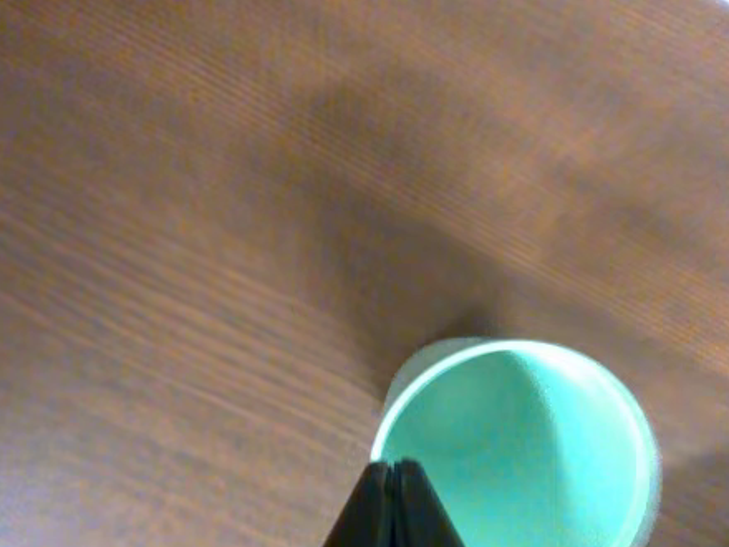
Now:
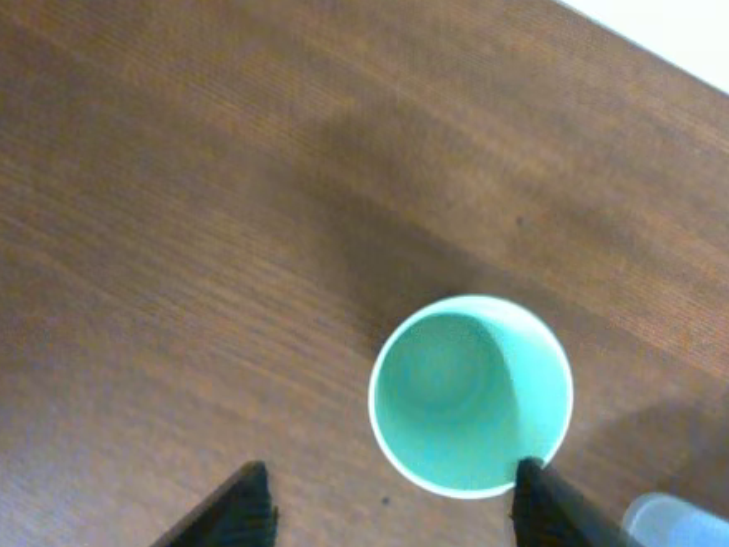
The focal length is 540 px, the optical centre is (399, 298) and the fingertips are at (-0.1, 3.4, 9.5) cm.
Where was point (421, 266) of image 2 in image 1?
[437, 277]
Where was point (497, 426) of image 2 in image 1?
[537, 485]
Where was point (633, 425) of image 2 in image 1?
[696, 471]
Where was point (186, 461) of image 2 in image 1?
[143, 519]
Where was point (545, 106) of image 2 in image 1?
[594, 71]
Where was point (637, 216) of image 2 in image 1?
[709, 213]
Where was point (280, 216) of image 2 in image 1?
[257, 214]
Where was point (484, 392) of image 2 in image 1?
[516, 437]
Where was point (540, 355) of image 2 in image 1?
[601, 410]
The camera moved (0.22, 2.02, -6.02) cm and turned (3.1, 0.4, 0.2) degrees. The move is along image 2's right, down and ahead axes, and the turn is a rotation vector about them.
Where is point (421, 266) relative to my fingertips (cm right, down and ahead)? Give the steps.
Match in image 1: (437, 277)
Lens distortion: small
With the camera's turn undone = (437, 277) rotated by (-3.1, -0.4, -0.2) degrees = (433, 306)
Parallax in y = 306 - 266 = 40 px
Pixels from centre = 306 - 298 = 8 px
Depth = (focal length * move down - pixels from centre * move ahead) / parallax = (540 * 2.02 - 8 * (-6.02)) / 40 = (1090.8 - (-48.16)) / 40 = 1138.96 / 40 = 28.5 cm
Right of the camera = (x - centre x) * depth / focal length = (421 - 399) * 28.5 / 540 = 1.2 cm
Down from the camera = (y - centre y) * depth / focal length = (266 - 298) * 28.5 / 540 = -1.7 cm
Offset = (right, down, depth) - fingertips = (1.2, -1.7, 28.5) - (-0.1, 3.4, 9.5) = (1.3, -5.1, 19.0) cm
Is that point where the fingertips would close? no
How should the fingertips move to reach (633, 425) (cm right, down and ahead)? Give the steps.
Match in image 1: (696, 471)
Lens distortion: small
With the camera's turn undone = (696, 471) rotated by (-3.1, -0.4, -0.2) degrees = (697, 502)
Parallax in y = 502 - 425 = 77 px
Pixels from centre = 502 - 298 = 204 px
Depth = (focal length * move down - pixels from centre * move ahead) / parallax = (540 * 2.02 - 204 * (-6.02)) / 77 = (1090.8 - (-1228.08)) / 77 = 2318.88 / 77 = 30.1 cm
Right of the camera ≈ 13.2 cm
Down from the camera ≈ 7.1 cm
Offset = (right, down, depth) - fingertips = (13.2, 7.1, 30.1) - (-0.1, 3.4, 9.5) = (13.3, 3.7, 20.6) cm
Is that point where the fingertips would close? no
